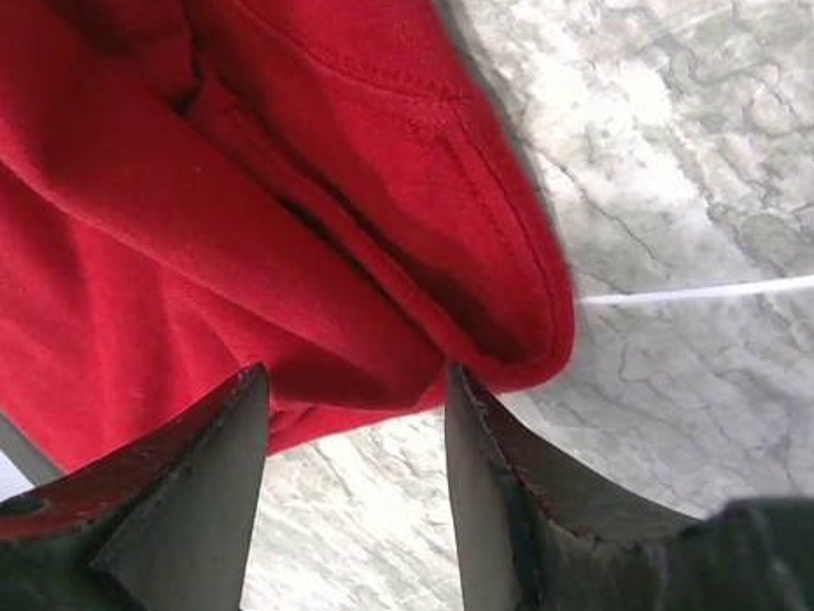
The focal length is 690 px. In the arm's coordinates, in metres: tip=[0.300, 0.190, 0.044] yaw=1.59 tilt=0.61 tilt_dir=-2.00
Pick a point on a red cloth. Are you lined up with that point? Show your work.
Red cloth: pixel (140, 151)
Spot straight below the gripper: (356, 379)
Gap right in the picture ≈ -0.042 m
Gap up in the picture ≈ 0.047 m
Picture right, in the arm's axes = (cos(yaw), sin(yaw)) = (cos(1.59), sin(1.59)) = (-0.019, 1.000)
Picture up, in the arm's axes = (-sin(yaw), cos(yaw)) = (-1.000, -0.019)
Move = gap right × picture right + gap up × picture up = -0.042 × (-0.019, 1.000) + 0.047 × (-1.000, -0.019) = (-0.046, -0.043) m
Goal = tip + move = (0.300, 0.190) + (-0.046, -0.043) = (0.254, 0.147) m
Distance to move = √((-0.046)² + (-0.043)²) = 0.063 m
Lined up (within 0.02 m)? 0.063 ≥ 0.02, so no
